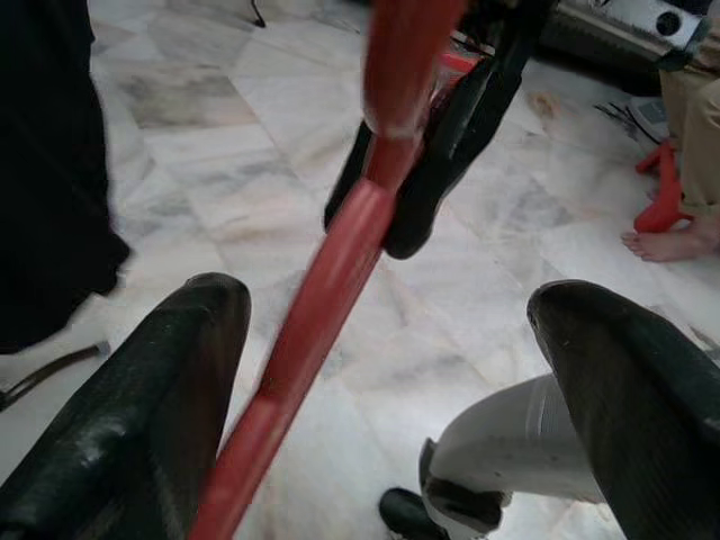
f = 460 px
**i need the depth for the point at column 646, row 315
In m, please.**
Looks like 0.075 meters.

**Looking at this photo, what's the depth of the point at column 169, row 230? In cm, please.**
The camera is 103.9 centimeters from the point at column 169, row 230.

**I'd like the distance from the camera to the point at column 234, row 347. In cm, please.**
Estimated at 9.2 centimeters.

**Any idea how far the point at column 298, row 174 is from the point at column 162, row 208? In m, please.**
0.344 meters

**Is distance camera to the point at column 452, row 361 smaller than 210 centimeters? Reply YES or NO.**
YES

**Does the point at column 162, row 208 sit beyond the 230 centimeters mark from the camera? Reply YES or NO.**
NO

